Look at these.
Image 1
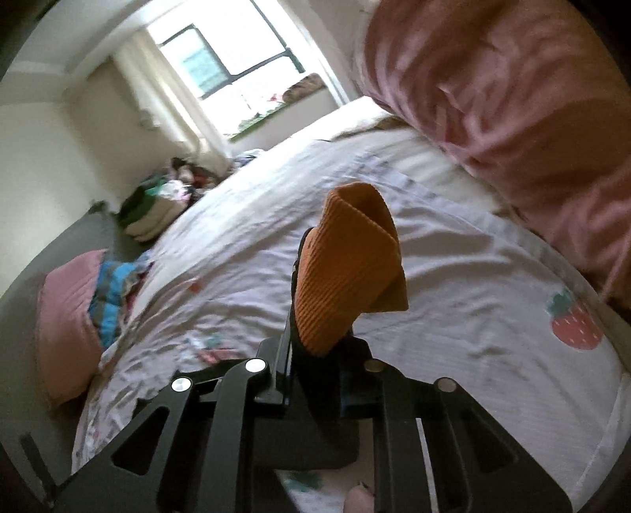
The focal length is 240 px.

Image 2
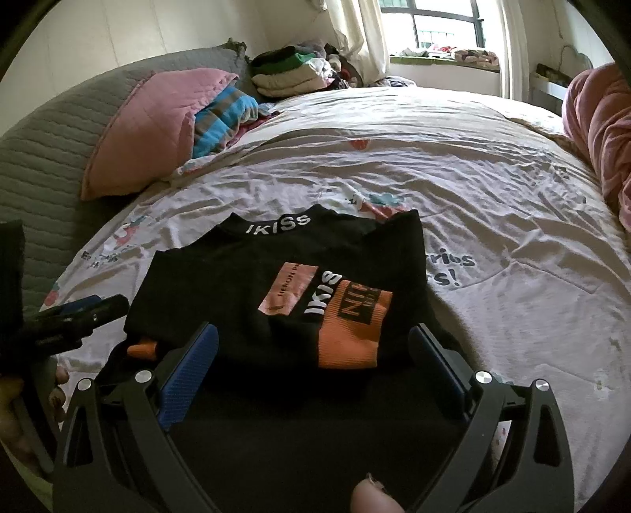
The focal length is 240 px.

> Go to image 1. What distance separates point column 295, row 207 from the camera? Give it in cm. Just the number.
55.4
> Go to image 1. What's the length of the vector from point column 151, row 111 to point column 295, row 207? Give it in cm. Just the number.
250.8
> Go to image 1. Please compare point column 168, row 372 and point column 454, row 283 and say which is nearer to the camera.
point column 454, row 283
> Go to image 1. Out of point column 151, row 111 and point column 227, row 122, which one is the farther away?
point column 227, row 122
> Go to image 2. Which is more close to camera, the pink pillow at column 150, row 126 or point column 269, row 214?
point column 269, row 214
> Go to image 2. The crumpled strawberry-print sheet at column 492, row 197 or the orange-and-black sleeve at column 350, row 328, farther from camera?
crumpled strawberry-print sheet
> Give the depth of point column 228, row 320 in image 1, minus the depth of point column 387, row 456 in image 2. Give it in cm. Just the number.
27.7
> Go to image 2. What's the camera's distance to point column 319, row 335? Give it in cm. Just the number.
19.5
